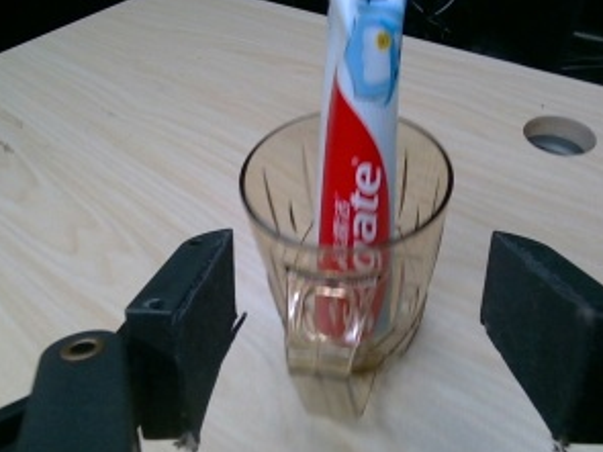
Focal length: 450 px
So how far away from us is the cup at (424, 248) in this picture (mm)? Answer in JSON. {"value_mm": 152}
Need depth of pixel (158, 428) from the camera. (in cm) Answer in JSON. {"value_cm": 7.4}
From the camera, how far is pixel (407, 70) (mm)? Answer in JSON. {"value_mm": 400}
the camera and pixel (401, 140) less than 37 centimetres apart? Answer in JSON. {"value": true}
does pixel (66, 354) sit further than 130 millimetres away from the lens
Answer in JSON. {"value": false}
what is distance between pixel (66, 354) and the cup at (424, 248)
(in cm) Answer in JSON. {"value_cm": 11.6}
